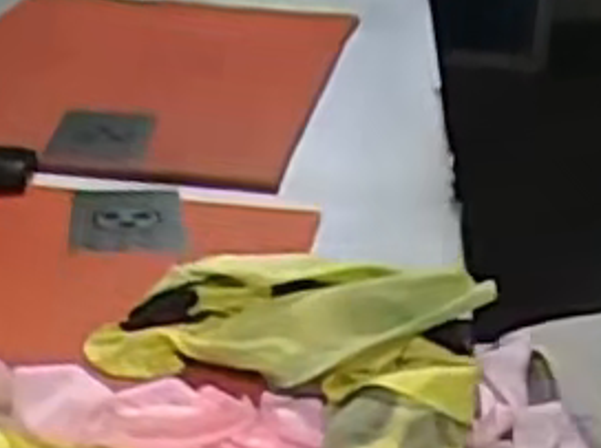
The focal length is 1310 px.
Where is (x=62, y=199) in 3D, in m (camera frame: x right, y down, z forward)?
(-0.138, -0.014, 0.762)

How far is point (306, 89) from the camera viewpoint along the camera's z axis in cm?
122.3

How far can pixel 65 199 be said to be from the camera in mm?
763

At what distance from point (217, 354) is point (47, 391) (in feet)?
0.249

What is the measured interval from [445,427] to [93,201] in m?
0.294

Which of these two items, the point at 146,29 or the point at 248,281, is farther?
the point at 146,29

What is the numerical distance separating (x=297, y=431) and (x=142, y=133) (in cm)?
37.7

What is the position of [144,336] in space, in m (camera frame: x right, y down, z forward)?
(-0.070, 0.051, 0.584)

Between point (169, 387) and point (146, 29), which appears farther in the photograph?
point (146, 29)

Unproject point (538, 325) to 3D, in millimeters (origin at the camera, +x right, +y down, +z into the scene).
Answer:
(221, 95, 1212)

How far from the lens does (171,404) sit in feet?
1.774

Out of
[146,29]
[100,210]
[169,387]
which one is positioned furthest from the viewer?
[146,29]

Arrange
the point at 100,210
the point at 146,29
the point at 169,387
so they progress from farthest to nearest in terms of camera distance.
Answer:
the point at 146,29 > the point at 100,210 > the point at 169,387

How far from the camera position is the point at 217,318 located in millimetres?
587

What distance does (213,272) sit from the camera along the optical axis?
587 mm

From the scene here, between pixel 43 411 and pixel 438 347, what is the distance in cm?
17.4

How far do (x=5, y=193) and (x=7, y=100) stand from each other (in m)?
0.328

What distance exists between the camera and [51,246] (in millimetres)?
694

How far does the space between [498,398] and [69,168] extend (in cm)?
32.8

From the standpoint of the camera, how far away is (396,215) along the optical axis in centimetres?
80.6

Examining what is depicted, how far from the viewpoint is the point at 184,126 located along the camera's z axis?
120.4 centimetres

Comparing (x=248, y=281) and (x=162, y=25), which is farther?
(x=162, y=25)

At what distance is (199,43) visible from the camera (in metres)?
1.175
